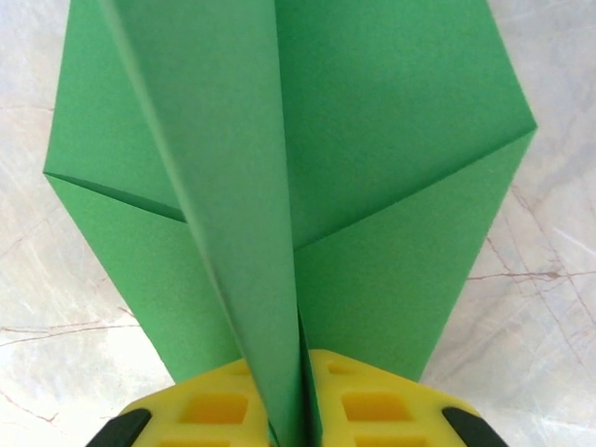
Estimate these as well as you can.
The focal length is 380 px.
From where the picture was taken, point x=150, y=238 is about 86 mm away.
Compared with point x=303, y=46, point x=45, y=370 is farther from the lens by 20 mm.
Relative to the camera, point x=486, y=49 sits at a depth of 75 mm.
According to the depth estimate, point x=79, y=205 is 87 mm from the camera.
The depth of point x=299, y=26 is 76 mm.
